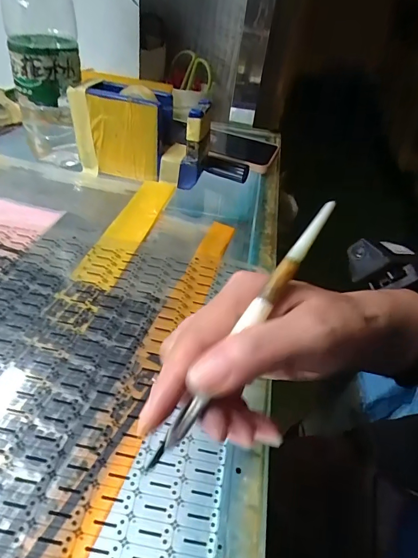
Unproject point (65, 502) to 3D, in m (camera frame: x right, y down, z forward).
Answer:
(-0.064, 0.100, 0.172)

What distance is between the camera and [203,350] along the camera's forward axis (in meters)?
0.168

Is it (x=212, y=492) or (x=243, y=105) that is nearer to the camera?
(x=212, y=492)

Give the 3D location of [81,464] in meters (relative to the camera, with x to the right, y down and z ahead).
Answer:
(-0.061, 0.089, 0.185)

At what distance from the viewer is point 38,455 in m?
0.184

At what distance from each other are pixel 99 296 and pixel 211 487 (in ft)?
0.463

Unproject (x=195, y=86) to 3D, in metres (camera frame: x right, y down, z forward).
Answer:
(-0.022, -0.308, 0.621)

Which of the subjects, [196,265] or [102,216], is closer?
[196,265]

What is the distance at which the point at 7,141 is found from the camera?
0.499 metres

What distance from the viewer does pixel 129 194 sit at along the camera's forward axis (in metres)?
0.385

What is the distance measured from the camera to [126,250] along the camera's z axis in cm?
30.7

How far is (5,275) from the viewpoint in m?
0.270

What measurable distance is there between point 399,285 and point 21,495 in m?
0.264

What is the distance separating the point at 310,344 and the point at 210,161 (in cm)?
31.2

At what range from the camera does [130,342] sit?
9.45 inches

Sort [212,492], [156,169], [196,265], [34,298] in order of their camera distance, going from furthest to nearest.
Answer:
[156,169]
[196,265]
[34,298]
[212,492]

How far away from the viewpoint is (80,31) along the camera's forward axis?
0.520m

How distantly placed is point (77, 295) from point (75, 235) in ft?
0.237

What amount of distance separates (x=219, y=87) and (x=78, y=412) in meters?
0.558

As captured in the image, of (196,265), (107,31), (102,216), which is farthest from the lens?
(107,31)

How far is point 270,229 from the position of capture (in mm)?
379

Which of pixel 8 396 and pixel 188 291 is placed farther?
pixel 188 291

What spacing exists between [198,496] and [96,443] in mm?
56
